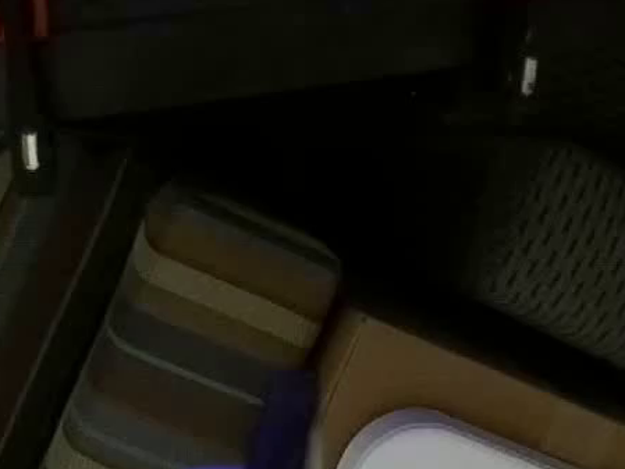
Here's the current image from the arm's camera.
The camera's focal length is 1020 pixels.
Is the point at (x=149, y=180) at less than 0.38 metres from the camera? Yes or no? no
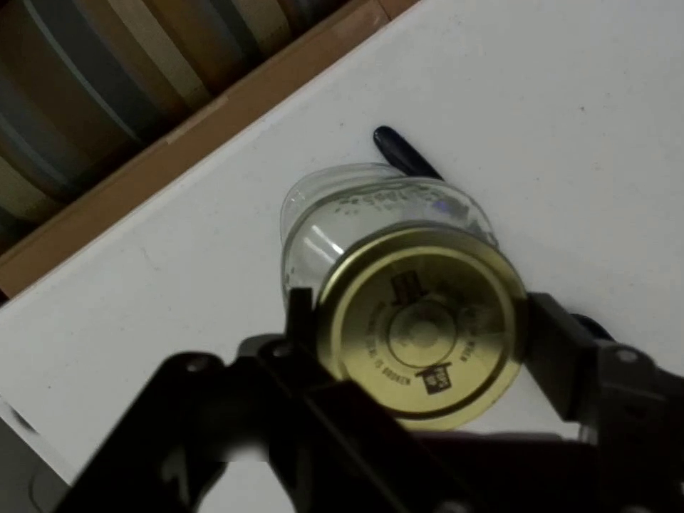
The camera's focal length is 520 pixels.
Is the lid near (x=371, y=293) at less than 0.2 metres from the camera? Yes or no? yes
